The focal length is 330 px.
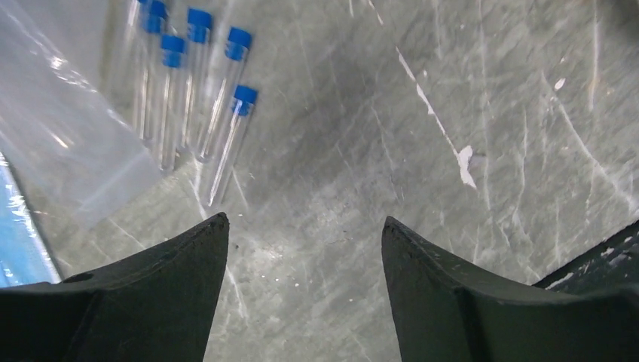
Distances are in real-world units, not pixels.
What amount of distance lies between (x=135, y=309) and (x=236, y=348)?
0.699 ft

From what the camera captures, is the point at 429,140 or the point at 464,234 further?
the point at 464,234

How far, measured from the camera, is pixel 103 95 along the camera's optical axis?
0.656 ft

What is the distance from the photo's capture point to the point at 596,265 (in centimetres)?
26.2

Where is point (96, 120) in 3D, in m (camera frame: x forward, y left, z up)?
(0.203, 0.140, 0.040)

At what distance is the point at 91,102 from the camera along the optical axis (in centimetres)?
20.0

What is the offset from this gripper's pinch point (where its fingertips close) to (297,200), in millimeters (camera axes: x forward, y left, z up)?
(79, 9, 5)

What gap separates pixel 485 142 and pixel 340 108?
107mm

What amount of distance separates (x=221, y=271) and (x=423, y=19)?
0.190 metres

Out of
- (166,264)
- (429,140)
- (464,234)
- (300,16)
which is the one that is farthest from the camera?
(464,234)

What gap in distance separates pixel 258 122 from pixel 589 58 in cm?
22.8

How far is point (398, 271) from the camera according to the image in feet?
0.369

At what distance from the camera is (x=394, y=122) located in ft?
0.721

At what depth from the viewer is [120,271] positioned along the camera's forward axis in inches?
3.17

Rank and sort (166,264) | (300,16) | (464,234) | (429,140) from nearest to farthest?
1. (166,264)
2. (300,16)
3. (429,140)
4. (464,234)

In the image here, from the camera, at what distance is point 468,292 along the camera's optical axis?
0.065 metres

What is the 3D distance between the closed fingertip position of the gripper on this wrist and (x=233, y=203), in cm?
9.2

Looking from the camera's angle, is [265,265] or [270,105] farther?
[265,265]

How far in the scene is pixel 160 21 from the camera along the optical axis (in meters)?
0.188

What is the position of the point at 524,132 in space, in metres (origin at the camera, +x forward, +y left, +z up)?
(0.229, -0.146, 0.036)

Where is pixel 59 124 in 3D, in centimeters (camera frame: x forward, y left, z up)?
(20.2, 16.3, 3.7)

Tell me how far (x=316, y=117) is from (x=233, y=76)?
5.9 cm

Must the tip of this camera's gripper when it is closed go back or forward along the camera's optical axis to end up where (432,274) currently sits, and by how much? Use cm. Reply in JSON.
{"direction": "back", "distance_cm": 6.8}

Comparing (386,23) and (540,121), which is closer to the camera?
(386,23)

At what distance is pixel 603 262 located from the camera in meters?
0.261

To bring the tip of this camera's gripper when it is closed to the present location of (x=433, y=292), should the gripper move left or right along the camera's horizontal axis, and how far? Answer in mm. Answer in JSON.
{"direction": "right", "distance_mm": 34}

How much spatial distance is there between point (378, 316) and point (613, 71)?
0.798 feet
